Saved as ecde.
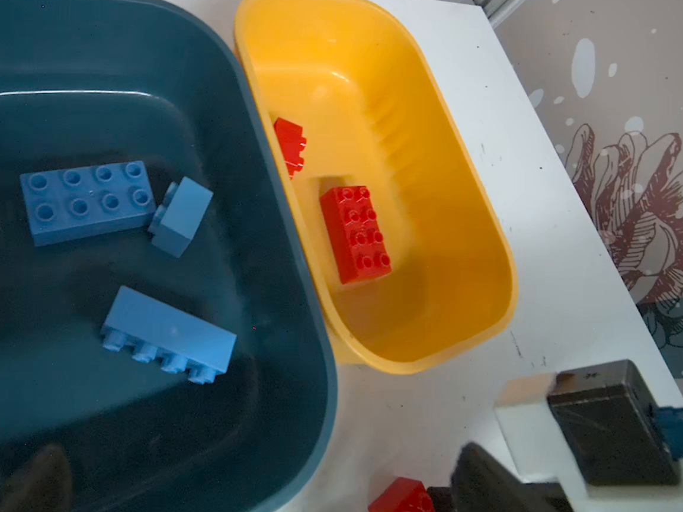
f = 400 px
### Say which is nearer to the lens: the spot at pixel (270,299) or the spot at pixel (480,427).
the spot at pixel (270,299)

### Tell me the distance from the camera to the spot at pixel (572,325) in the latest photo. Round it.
44 cm

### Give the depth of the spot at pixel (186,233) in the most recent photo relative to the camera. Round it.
20 cm

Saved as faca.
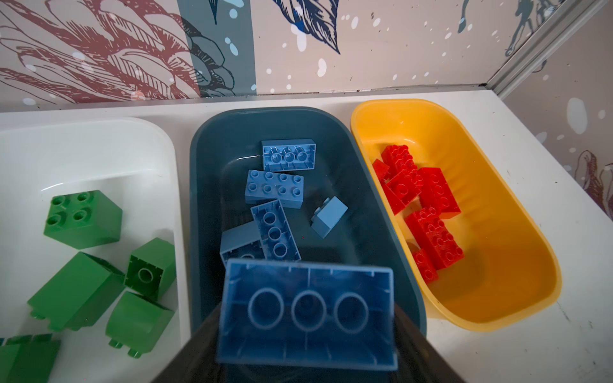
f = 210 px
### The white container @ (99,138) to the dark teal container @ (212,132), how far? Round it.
10 cm

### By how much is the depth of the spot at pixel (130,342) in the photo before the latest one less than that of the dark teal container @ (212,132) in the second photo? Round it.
3 cm

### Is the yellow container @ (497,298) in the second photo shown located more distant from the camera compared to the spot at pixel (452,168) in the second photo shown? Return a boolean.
false

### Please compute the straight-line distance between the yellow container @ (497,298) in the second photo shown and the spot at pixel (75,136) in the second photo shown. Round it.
43 cm

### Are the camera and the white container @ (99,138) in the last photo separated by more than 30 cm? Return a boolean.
false

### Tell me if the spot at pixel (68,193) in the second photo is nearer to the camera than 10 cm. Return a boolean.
false

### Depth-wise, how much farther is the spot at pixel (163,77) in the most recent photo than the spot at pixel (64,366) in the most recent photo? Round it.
15 cm

